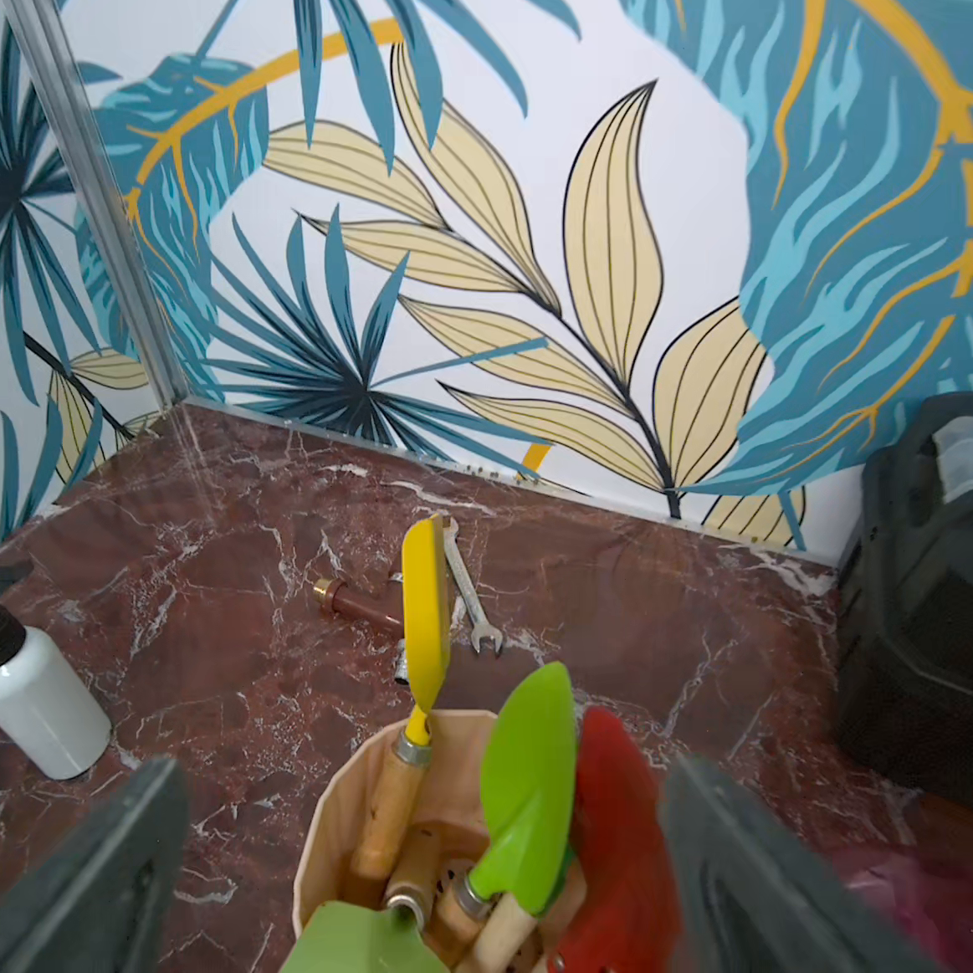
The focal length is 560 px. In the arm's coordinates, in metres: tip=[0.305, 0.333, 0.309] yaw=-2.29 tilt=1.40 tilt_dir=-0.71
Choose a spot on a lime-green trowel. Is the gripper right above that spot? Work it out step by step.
Lime-green trowel: at (530, 761)
Going straight down, the gripper lands: below the image
Error right in the image ≈ 0.039 m
Error up in the image ≈ 0.090 m
Image right, in the arm's axes = (cos(yaw), sin(yaw)) = (cos(-2.29), sin(-2.29)) = (-0.659, -0.752)
Image up, in the arm's axes = (-sin(yaw), cos(yaw)) = (0.752, -0.659)
Move = error right × image right + error up × image up = 0.039 × (-0.659, -0.752) + 0.090 × (0.752, -0.659) = (0.042, -0.089) m
Goal = tip + move = (0.305, 0.333) + (0.042, -0.089) = (0.347, 0.244) m
Length of the move = √(0.042² + (-0.089)²) = 0.098 m
Lined up (within 0.02 m)? 0.098 ≥ 0.02, so no
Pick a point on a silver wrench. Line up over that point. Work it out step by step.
Silver wrench: at (484, 632)
Going straight down, the gripper lands: below the image
Error right in the image ≈ 0.032 m
Error up in the image ≈ 0.251 m
Image right, in the arm's axes = (cos(yaw), sin(yaw)) = (cos(-2.29), sin(-2.29)) = (-0.659, -0.752)
Image up, in the arm's axes = (-sin(yaw), cos(yaw)) = (0.752, -0.659)
Move = error right × image right + error up × image up = 0.032 × (-0.659, -0.752) + 0.251 × (0.752, -0.659) = (0.168, -0.189) m
Goal = tip + move = (0.305, 0.333) + (0.168, -0.189) = (0.473, 0.144) m
Length of the move = √(0.168² + (-0.189)²) = 0.253 m
Lined up to begin with (within 0.02 m)? 0.253 ≥ 0.02, so no
